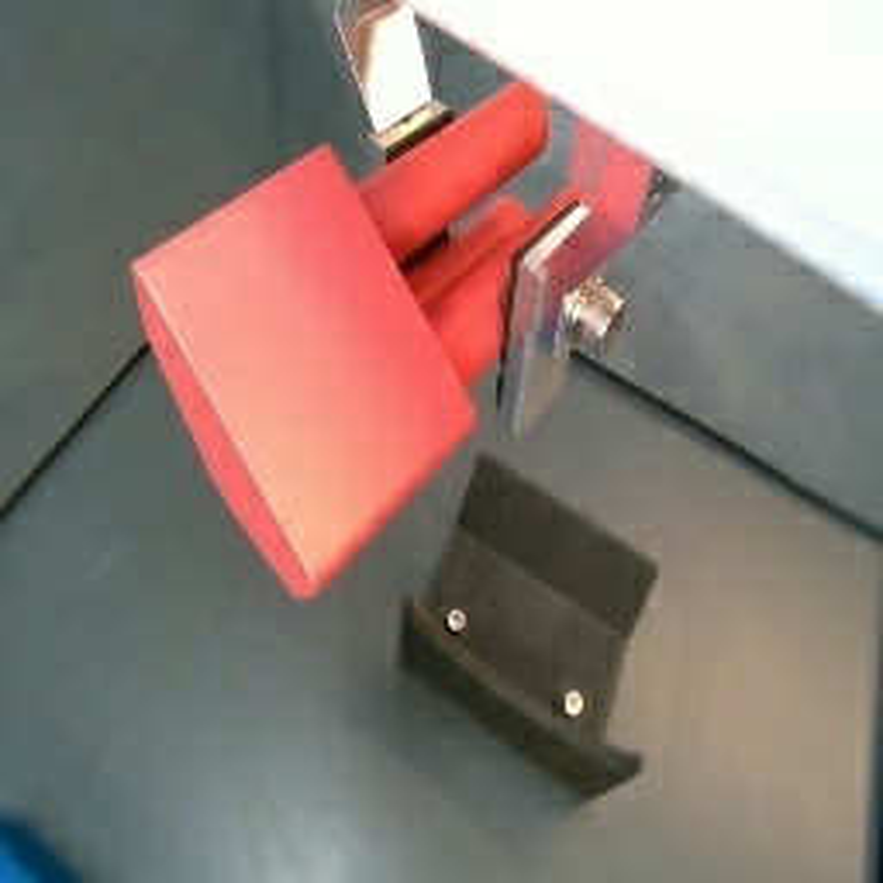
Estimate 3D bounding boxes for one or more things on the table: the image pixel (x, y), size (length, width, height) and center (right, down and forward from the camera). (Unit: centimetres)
black plastic holder: [529, 612], [11.8, 10.7, 6.6], [5.3, 7.1, 30.6] cm

